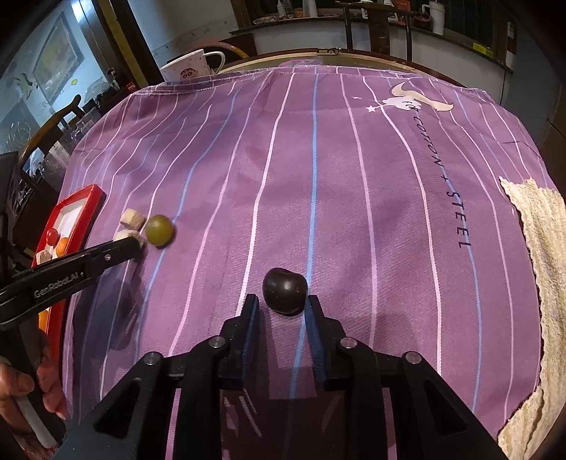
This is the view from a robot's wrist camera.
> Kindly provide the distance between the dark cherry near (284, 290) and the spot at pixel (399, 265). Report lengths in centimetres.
7.6 centimeters
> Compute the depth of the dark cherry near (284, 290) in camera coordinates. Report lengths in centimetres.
11.3 centimeters
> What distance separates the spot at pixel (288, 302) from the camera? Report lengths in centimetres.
11.2 centimeters
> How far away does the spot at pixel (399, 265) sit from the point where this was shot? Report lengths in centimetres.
12.5 centimeters
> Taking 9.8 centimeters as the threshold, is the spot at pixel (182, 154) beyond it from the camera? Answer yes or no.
yes
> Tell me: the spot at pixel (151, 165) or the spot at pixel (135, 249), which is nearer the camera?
the spot at pixel (135, 249)
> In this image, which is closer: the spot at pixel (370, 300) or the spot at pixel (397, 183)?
the spot at pixel (370, 300)
